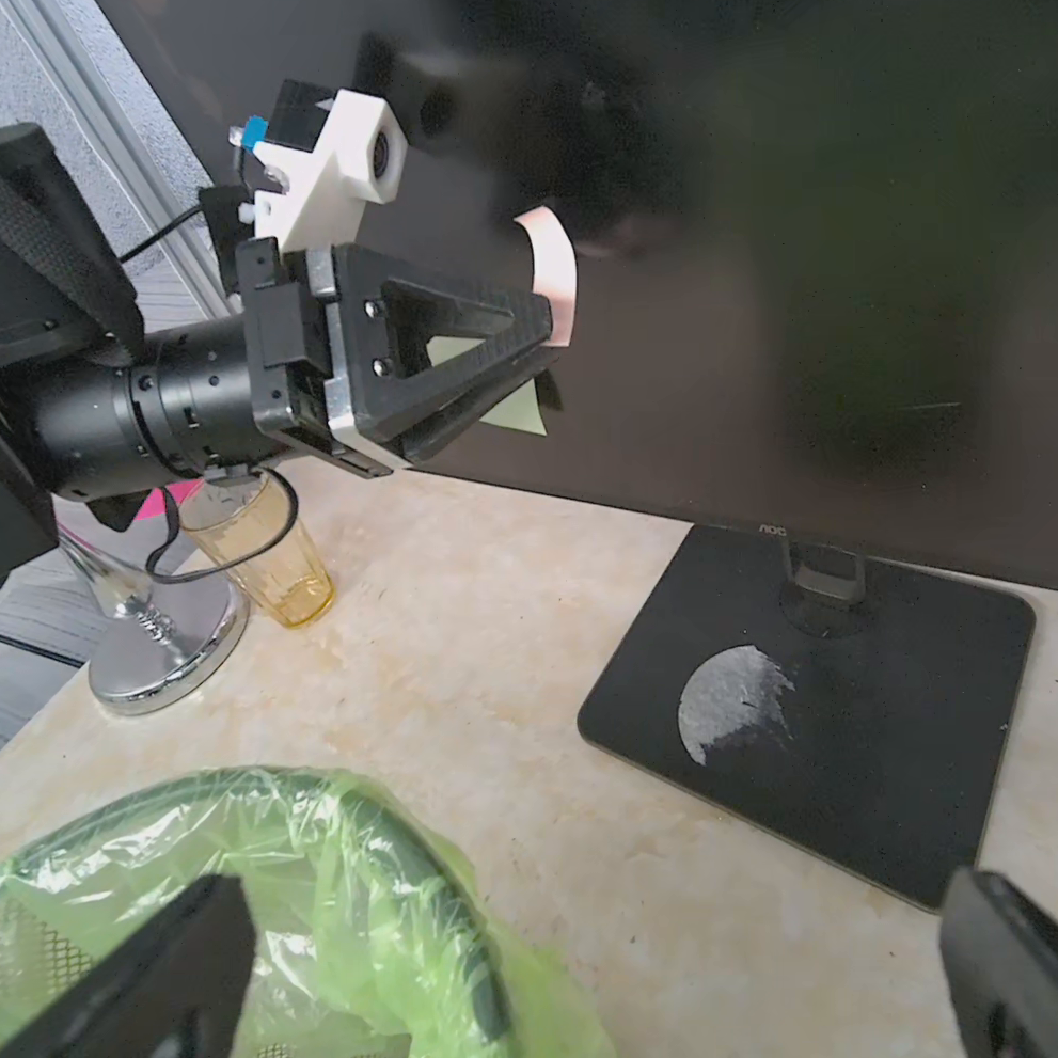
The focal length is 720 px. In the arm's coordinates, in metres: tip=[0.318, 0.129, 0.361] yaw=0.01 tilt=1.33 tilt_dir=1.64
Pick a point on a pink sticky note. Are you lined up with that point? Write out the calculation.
Pink sticky note: at (553, 269)
Where the gripper would land if it went straight down: below the picture
Gap right in the picture ≈ -0.033 m
Gap up in the picture ≈ 0.241 m
Picture right, in the arm's axes = (cos(yaw), sin(yaw)) = (cos(0.01), sin(0.01)) = (1.000, 0.010)
Picture up, in the arm's axes = (-sin(yaw), cos(yaw)) = (-0.010, 1.000)
Move = gap right × picture right + gap up × picture up = -0.033 × (1.000, 0.010) + 0.241 × (-0.010, 1.000) = (-0.035, 0.241) m
Goal = tip + move = (0.318, 0.129) + (-0.035, 0.241) = (0.283, 0.370) m
Length of the move = √((-0.035)² + 0.241²) = 0.244 m
Lined up (within 0.02 m)? 0.244 ≥ 0.02, so no
